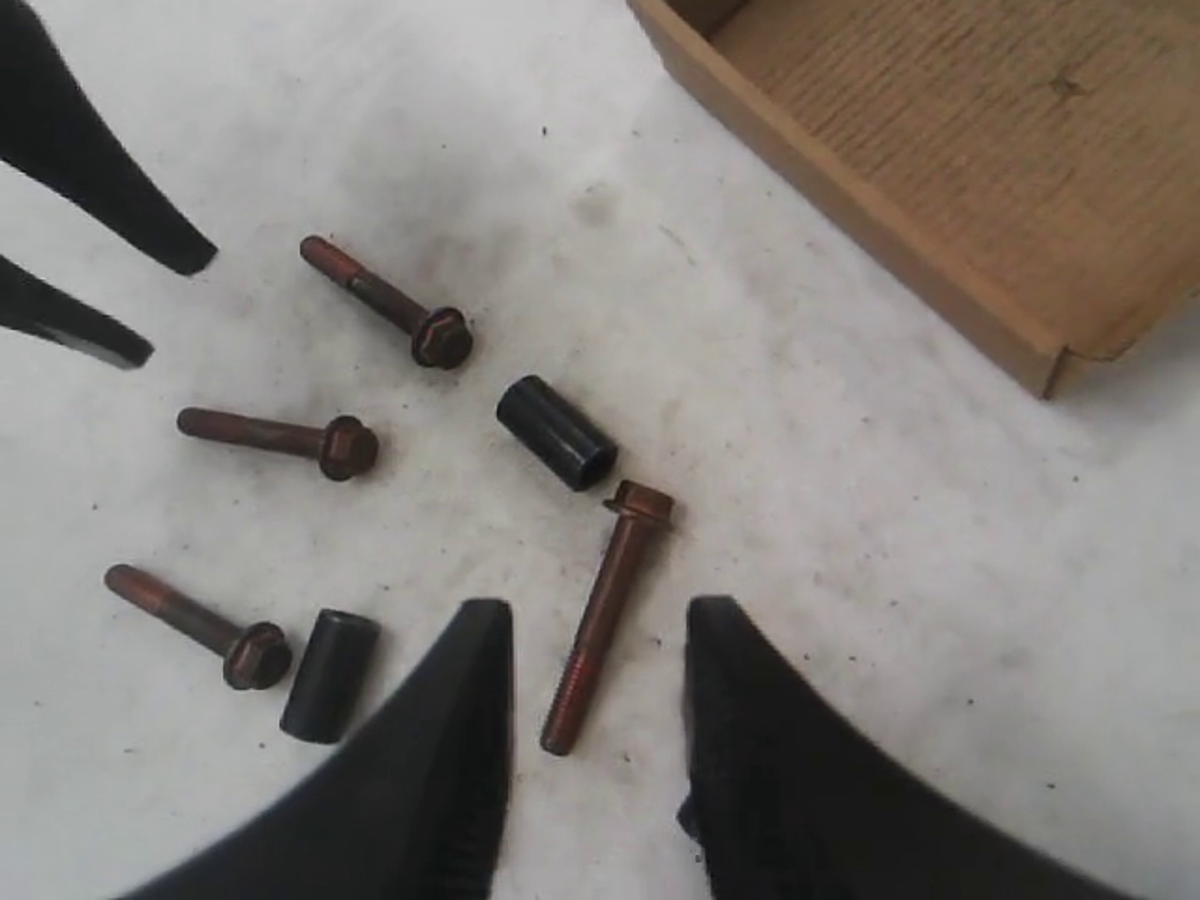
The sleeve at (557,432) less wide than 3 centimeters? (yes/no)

yes

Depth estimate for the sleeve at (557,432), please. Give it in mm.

250

